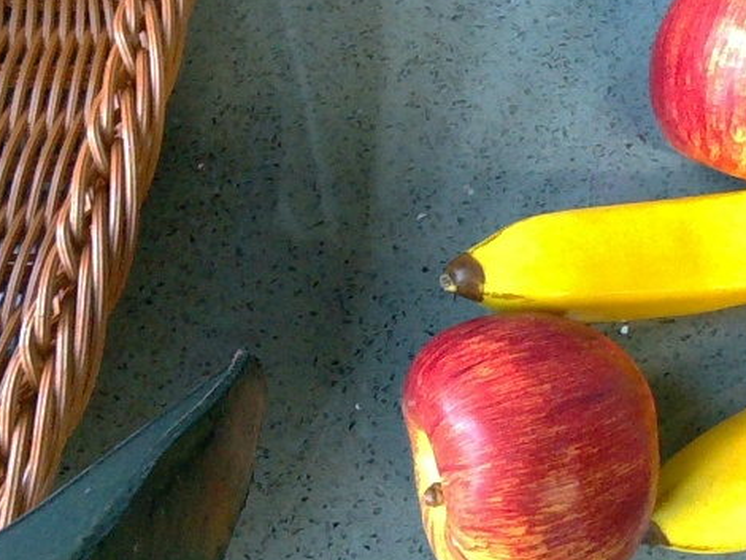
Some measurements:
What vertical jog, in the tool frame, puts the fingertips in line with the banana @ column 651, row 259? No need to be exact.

3 cm down

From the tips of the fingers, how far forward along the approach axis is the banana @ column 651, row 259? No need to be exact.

Approximately 9 cm

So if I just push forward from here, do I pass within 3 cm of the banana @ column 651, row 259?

No

